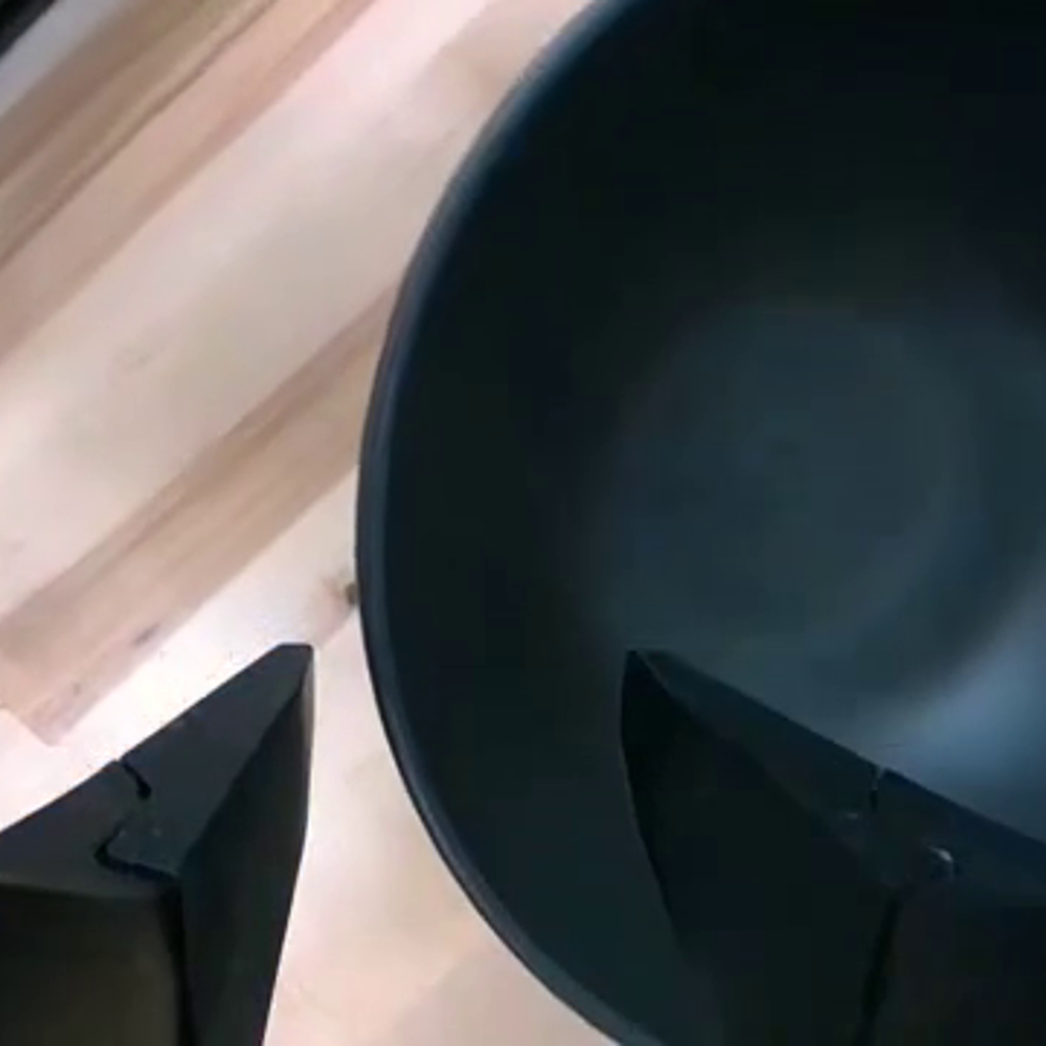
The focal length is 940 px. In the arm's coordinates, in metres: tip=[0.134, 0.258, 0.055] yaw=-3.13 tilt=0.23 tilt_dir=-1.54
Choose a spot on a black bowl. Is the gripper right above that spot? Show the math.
Black bowl: at (846, 422)
Where the gripper would land: (468, 633)
Offset right in the image ≈ 0.069 m
Offset up in the image ≈ 0.031 m
Image right, in the arm's axes = (cos(yaw), sin(yaw)) = (cos(-3.13), sin(-3.13)) = (-1.000, -0.012)
Image up, in the arm's axes = (-sin(yaw), cos(yaw)) = (0.012, -1.000)
Move = offset right · image right + offset up · image up = 0.069 · (-1.000, -0.012) + 0.031 · (0.012, -1.000) = (-0.069, -0.032) m
Goal = tip + move = (0.134, 0.258) + (-0.069, -0.032) = (0.065, 0.226) m
Distance to move = √((-0.069)² + (-0.032)²) = 0.076 m
Lined up (within 0.02 m)? 0.076 ≥ 0.02, so no
